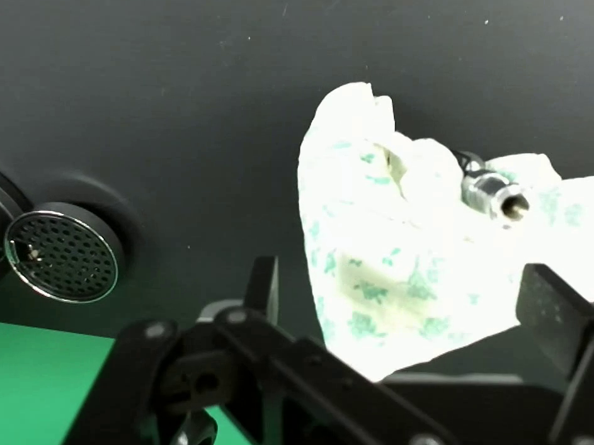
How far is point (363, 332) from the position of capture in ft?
0.58

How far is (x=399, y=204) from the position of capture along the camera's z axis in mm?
180

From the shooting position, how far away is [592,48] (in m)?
0.29

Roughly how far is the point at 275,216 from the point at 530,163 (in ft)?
0.71

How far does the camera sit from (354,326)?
177mm

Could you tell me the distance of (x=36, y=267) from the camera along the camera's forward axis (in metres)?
0.38

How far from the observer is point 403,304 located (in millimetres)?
172

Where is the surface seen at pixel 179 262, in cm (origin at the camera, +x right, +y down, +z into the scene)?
(-10.3, 3.5, 40.7)

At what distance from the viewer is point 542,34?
288 mm

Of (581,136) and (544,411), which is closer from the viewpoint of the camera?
(544,411)

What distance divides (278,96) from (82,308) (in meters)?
0.28

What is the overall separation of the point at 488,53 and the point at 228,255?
251 mm

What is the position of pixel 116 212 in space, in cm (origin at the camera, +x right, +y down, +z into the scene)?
(-14.7, -0.8, 38.4)

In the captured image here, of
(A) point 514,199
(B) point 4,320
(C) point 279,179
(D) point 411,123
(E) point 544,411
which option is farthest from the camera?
(B) point 4,320

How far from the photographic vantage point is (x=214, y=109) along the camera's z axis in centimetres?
33.1

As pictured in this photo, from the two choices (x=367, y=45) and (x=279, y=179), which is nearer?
(x=367, y=45)

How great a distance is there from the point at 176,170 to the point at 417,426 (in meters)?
0.32

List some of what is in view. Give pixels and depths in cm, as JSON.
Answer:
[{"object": "round drip tray", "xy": [63, 254], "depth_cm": 37.2}]
